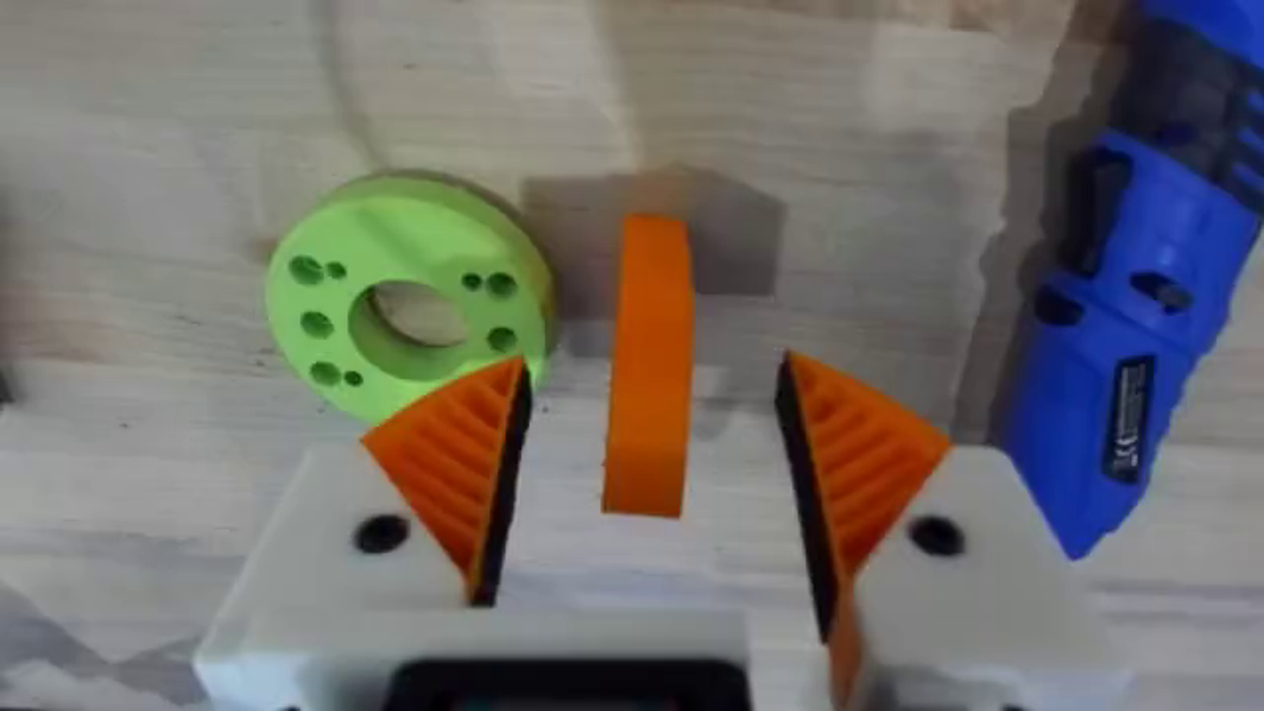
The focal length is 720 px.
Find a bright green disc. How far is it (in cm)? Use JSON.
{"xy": [397, 228], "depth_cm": 20.6}
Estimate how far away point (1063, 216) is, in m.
0.224
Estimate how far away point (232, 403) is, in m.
0.269
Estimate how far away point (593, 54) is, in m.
0.199
